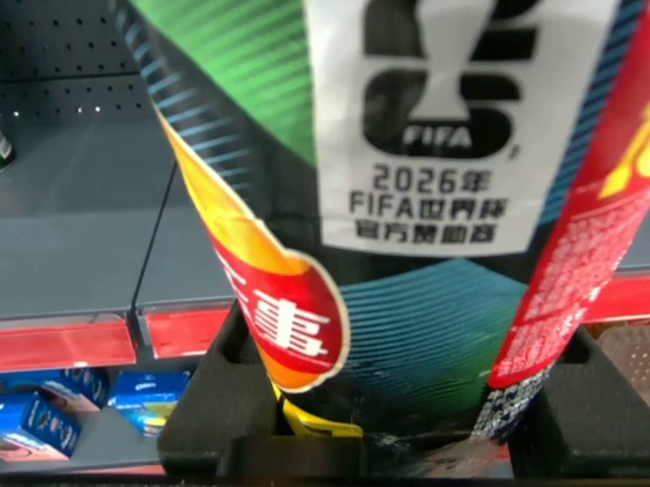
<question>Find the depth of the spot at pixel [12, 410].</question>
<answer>24.6 in.</answer>
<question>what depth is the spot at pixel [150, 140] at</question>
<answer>19.6 in.</answer>
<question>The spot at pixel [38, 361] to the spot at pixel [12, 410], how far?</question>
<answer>12.8 in.</answer>
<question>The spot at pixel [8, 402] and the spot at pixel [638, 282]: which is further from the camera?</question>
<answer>The spot at pixel [8, 402].</answer>
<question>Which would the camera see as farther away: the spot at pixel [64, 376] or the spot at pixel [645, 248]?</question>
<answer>The spot at pixel [64, 376].</answer>
